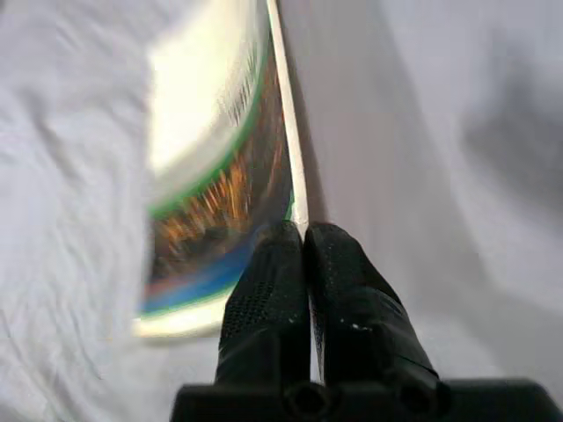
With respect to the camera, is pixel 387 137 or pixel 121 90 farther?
pixel 121 90

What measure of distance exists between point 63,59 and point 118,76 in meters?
0.119

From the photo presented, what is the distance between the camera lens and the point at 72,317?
280mm

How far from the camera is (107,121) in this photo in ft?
1.022

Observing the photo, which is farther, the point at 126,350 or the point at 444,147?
the point at 126,350

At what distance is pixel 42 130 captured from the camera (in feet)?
1.202

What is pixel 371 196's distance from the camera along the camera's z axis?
172 mm

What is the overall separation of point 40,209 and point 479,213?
1.189ft

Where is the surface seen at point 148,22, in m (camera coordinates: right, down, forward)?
(-0.120, -0.170, 0.321)

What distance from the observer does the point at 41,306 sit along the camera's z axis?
30.1 cm

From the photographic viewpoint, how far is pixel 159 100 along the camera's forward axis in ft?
0.929

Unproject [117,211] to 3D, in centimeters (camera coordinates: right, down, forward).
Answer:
(-12.9, 0.2, 28.0)

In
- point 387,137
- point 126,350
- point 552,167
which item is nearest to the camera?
point 552,167

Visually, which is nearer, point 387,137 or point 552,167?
point 552,167

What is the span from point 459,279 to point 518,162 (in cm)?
5.3

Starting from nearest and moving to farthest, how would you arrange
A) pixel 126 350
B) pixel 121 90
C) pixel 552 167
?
pixel 552 167
pixel 126 350
pixel 121 90

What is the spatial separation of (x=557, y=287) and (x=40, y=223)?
380 mm

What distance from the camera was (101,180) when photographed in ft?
0.969

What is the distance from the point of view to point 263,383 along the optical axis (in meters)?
0.060

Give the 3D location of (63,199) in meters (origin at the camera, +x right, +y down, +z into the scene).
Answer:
(-0.195, -0.009, 0.318)

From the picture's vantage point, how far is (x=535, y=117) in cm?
14.3

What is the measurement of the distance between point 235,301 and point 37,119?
0.414 m

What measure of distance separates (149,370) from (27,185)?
0.239 meters
